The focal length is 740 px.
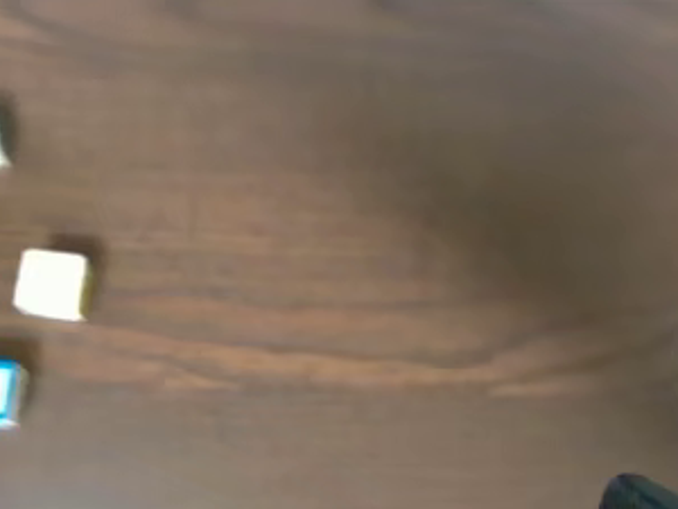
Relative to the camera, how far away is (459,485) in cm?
40.4

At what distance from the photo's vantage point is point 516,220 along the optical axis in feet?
1.51

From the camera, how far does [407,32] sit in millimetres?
488

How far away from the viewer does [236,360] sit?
0.40 metres

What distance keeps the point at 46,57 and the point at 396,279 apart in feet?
0.83

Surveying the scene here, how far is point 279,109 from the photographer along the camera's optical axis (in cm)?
45.5

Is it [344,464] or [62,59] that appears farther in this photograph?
[62,59]

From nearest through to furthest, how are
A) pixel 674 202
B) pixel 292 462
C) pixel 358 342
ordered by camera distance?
pixel 292 462 → pixel 358 342 → pixel 674 202

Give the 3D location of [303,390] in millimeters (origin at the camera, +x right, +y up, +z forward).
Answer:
(-21, -75, 404)

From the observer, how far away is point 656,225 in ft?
1.56

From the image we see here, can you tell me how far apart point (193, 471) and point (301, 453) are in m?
0.06

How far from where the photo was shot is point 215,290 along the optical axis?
41.2 centimetres

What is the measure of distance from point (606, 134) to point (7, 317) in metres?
0.38

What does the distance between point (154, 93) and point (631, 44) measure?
31.4 centimetres

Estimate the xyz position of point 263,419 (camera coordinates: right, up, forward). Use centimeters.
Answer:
(-4.2, -8.9, 39.5)

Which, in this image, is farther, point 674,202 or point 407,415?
point 674,202

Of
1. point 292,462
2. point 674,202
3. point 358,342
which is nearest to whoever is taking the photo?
point 292,462

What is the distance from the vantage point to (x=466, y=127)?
1.553 ft

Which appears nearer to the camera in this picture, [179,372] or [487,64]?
[179,372]

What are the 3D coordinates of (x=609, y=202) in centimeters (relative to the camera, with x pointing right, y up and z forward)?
(16.1, 3.1, 47.5)

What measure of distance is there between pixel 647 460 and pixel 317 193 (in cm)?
23.5

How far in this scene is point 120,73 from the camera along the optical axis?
0.44 meters

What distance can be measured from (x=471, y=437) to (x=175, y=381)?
16.5 cm
